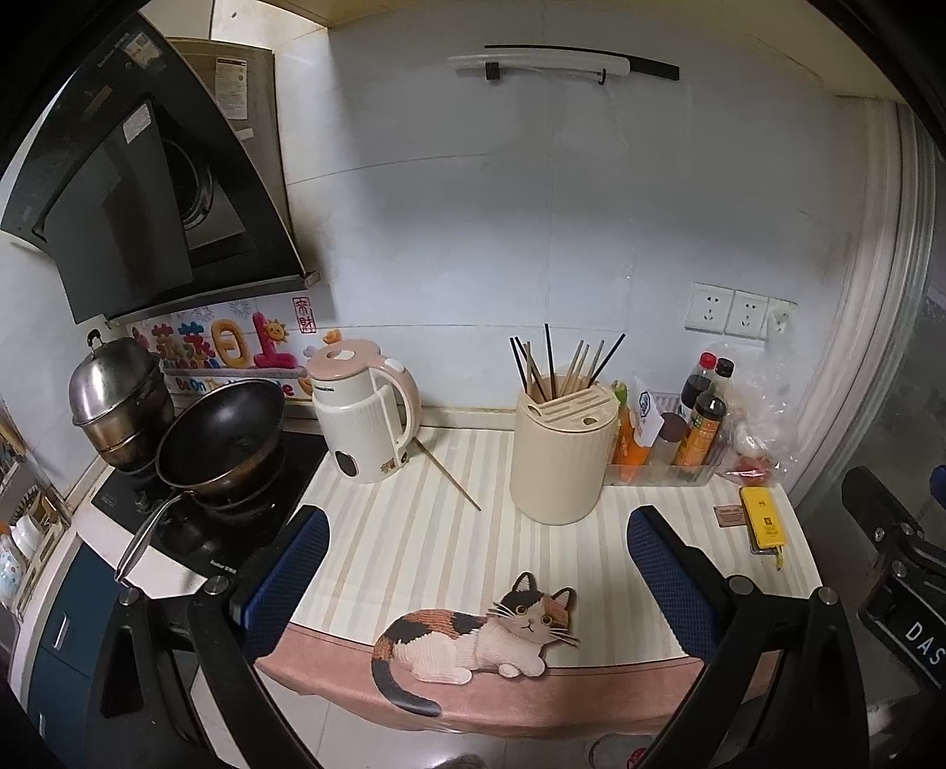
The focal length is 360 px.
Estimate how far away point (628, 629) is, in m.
0.39
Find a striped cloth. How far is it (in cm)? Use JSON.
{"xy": [408, 546], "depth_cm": 52.1}
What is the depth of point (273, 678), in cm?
33.6
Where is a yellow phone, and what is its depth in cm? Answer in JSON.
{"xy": [757, 500], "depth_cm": 50.2}
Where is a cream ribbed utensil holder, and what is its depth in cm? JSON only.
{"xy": [563, 447], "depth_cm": 44.4}
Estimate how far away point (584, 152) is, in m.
0.42
